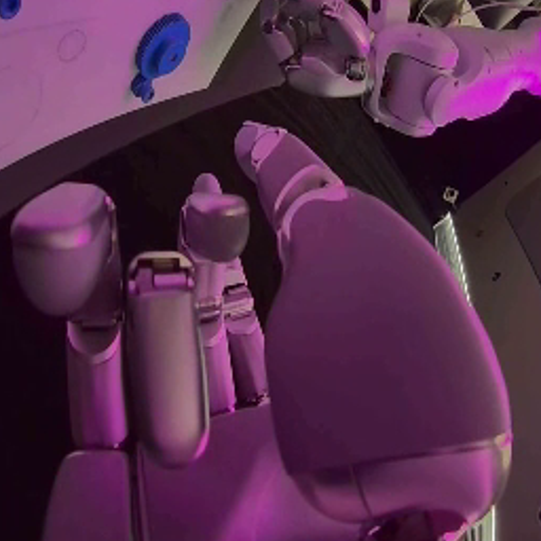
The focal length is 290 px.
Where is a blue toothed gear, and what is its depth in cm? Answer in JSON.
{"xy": [161, 49], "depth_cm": 23.0}
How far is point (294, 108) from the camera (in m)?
1.570
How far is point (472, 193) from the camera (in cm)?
249.2
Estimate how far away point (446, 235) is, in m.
2.468
